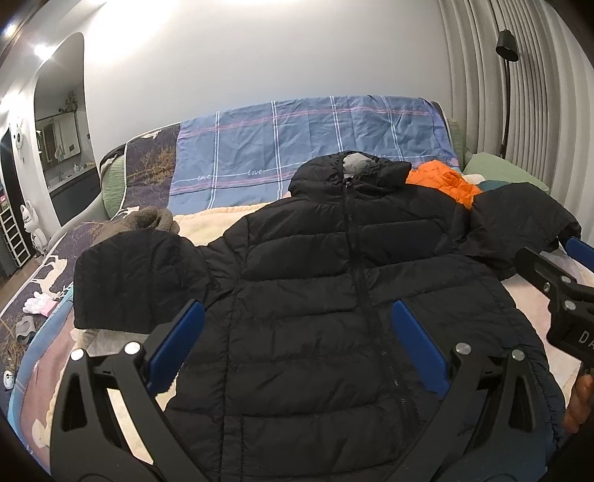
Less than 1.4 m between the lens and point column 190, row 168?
Yes.
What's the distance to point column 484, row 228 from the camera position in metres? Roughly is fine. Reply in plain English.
Approximately 0.30 m.
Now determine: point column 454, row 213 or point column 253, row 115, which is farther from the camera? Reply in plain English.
The more distant is point column 253, row 115.
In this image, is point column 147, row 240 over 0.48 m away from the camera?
No.
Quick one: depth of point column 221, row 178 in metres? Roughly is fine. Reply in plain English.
Around 1.02 m.
